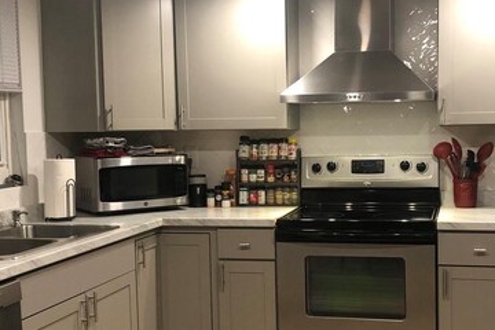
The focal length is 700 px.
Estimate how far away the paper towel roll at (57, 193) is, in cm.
351.0
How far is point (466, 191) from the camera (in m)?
3.811
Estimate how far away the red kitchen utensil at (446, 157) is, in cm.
385.2
